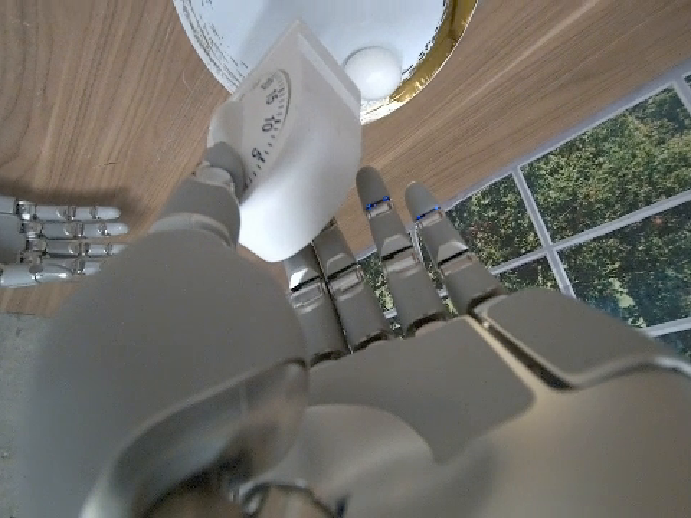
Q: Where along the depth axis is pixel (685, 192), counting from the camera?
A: About 39.1 cm from the camera.
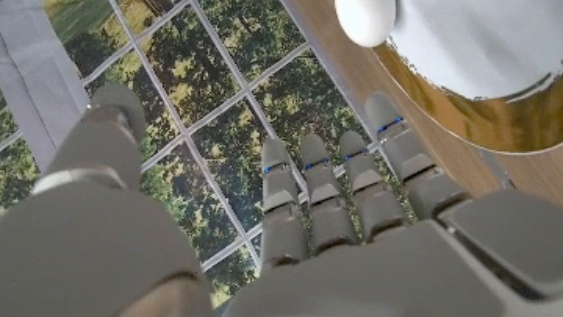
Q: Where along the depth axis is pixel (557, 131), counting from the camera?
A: About 16.2 cm from the camera.
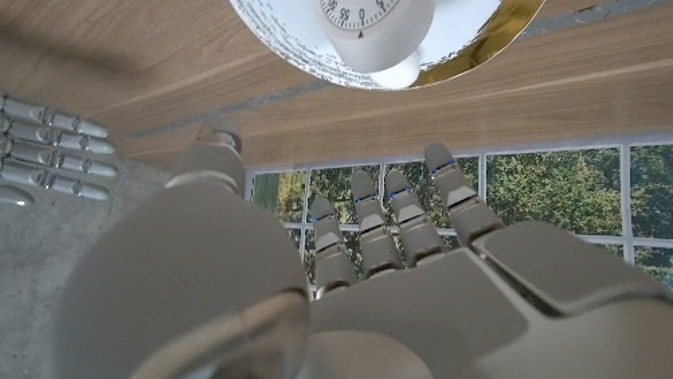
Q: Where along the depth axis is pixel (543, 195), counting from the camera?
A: About 47.8 cm from the camera.
